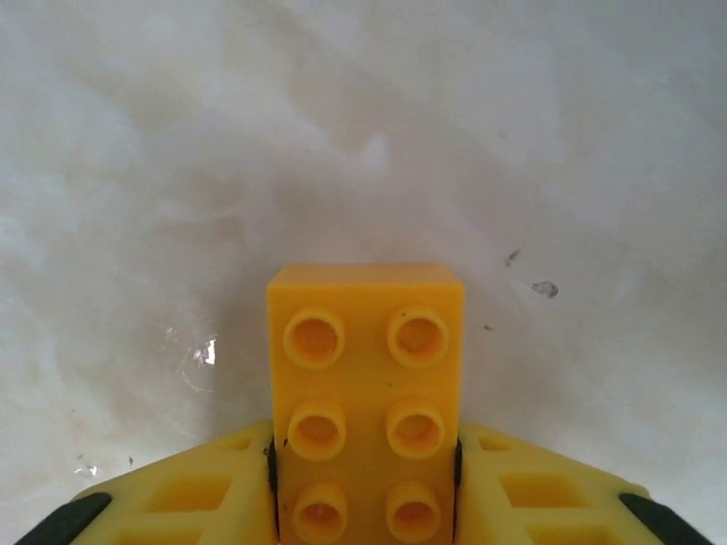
The distance from the camera to the spot at pixel (687,231) is 89 millimetres.
The spot at pixel (152,276) sits deeper in the scene than the spot at pixel (470,488), by 22 millimetres.
The scene depth at the yellow-orange brick seen at (366,387) is 75 millimetres.
